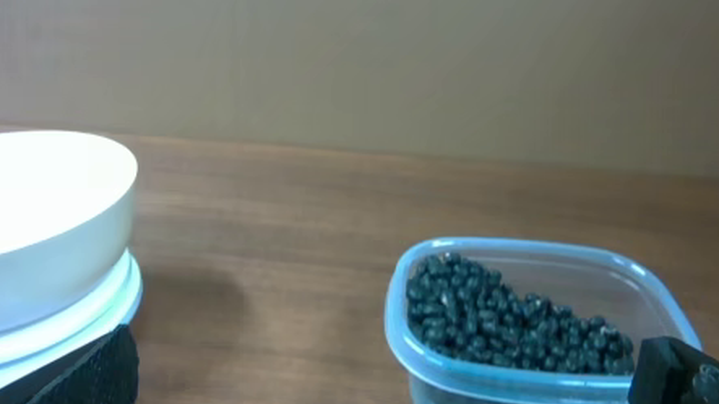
Looking at this frame, should the TCP go left to align with the white bowl located at (7, 203)? Answer yes or no.
Answer: yes
How far in the gripper's pointing direction does the white bowl located at (7, 203) lie beyond the fingertips?
Answer: about 25.4 centimeters
